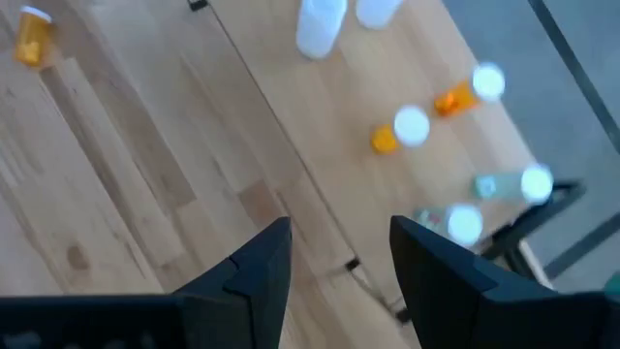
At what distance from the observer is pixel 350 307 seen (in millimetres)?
412

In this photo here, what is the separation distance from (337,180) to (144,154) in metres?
0.261

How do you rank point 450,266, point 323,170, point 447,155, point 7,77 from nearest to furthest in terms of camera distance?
point 450,266, point 323,170, point 447,155, point 7,77

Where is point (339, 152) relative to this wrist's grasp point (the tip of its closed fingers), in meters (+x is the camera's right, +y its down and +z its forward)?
(0.010, -0.038, 0.164)

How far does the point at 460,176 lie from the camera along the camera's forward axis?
29.0 centimetres

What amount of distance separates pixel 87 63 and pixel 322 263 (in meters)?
0.388

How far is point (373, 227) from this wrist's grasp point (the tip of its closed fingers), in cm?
16.9

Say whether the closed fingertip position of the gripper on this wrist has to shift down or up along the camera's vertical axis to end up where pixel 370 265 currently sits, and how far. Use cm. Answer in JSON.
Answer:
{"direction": "down", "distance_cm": 5.8}

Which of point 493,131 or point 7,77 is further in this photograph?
point 7,77

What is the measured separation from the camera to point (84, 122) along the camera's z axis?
380 mm

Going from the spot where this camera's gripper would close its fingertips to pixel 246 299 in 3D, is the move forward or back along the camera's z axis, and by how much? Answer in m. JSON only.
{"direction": "back", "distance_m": 0.052}

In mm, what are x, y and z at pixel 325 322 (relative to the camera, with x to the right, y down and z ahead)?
(13, 190, 405)

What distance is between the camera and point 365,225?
0.888 ft

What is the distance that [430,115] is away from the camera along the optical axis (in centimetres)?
29.1

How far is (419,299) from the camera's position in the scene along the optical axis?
0.273ft

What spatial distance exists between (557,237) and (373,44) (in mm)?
1585

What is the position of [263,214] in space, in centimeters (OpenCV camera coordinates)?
(-6.7, 5.1, 40.5)

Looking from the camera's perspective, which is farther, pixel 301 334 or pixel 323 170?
pixel 301 334

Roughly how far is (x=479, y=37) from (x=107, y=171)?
1.593m

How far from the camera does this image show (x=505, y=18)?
4.831 feet

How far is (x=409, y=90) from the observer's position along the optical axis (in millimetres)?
290

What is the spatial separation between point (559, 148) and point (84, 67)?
1789 millimetres

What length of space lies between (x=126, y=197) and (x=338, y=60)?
299 millimetres

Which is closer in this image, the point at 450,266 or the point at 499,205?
the point at 450,266

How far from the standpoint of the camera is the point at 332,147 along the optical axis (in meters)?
0.273

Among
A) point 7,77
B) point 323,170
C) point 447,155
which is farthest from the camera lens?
point 7,77

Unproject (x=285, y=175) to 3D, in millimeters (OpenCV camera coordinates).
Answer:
(-40, 1, 413)
